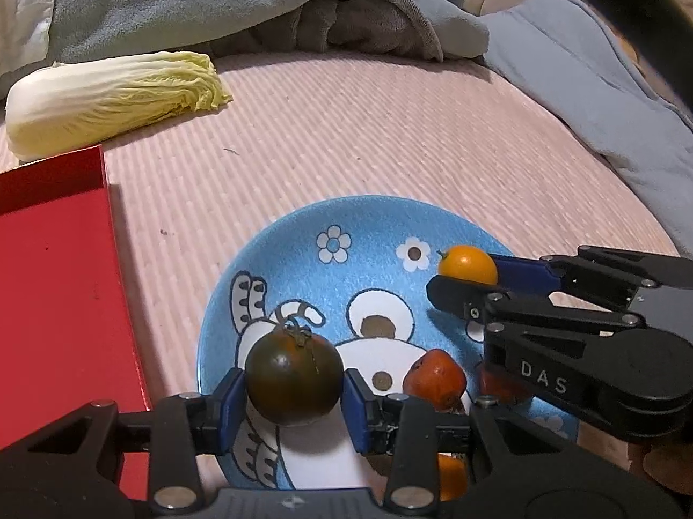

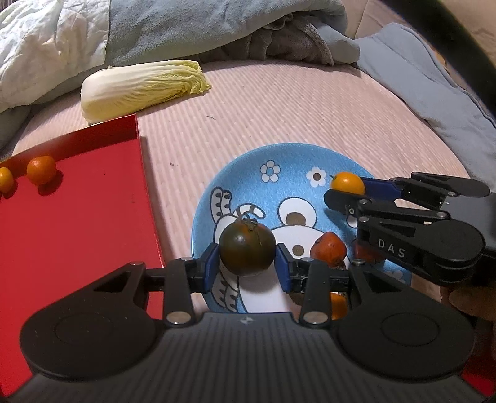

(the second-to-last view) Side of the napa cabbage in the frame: left.
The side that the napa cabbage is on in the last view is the left.
